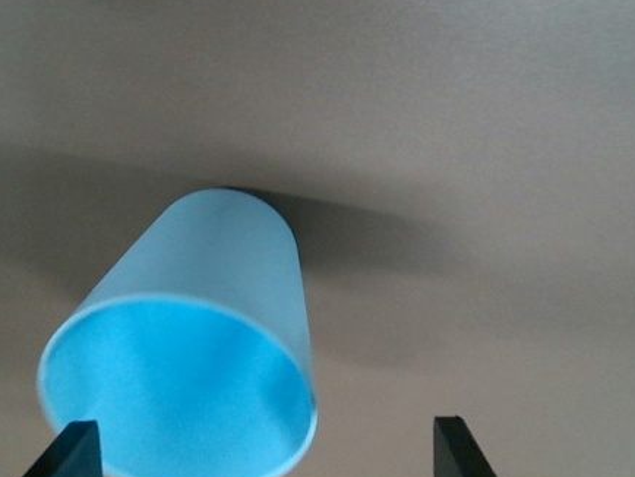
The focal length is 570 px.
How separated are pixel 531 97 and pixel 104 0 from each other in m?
0.15

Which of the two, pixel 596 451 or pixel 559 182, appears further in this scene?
pixel 596 451

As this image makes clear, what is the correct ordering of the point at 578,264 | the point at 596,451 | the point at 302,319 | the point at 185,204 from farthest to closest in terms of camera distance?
the point at 596,451
the point at 578,264
the point at 185,204
the point at 302,319

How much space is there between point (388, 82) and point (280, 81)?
0.04 meters

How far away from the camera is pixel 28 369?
26.7 centimetres

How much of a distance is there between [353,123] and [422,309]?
0.09 metres

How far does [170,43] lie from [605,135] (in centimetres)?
15.3

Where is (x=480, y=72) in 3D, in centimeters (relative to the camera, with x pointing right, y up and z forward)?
(5.4, 5.6, 18.8)

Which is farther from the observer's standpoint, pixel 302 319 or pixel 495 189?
pixel 495 189

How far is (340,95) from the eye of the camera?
0.635ft

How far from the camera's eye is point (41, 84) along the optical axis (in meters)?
0.20

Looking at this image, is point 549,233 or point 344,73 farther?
point 549,233

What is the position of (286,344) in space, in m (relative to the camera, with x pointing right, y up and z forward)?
(-0.008, -0.027, 0.148)

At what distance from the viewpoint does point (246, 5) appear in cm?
17.9

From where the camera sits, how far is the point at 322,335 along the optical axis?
24.8cm

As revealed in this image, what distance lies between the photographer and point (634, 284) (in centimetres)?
22.9

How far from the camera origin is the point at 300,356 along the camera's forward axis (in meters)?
0.15

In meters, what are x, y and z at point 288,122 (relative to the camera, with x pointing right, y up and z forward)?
(-0.010, 0.041, 0.199)

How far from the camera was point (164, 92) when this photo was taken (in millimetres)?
195

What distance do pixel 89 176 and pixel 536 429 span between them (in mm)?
230

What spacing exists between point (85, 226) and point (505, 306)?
17.4 centimetres

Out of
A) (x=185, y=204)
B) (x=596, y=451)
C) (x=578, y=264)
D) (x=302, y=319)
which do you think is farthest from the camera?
(x=596, y=451)

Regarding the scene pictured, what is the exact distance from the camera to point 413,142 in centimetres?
20.1
